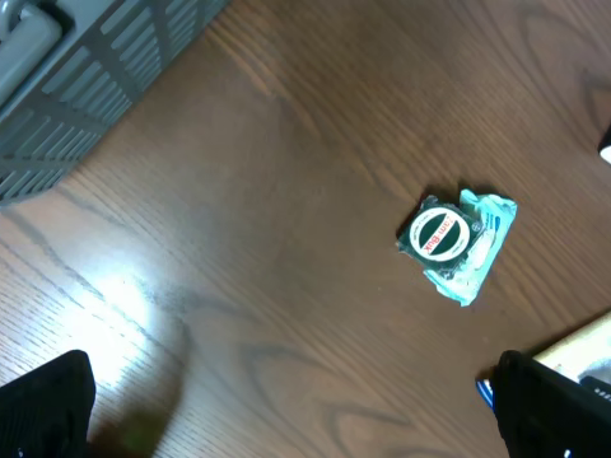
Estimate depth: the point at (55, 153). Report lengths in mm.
255 mm.

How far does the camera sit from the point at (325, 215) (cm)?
42.3 cm.

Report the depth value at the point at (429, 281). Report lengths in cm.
45.8 cm.

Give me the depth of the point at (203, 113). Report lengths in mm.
386 mm.

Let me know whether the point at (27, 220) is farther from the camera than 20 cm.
Yep.

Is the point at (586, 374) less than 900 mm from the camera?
Yep.

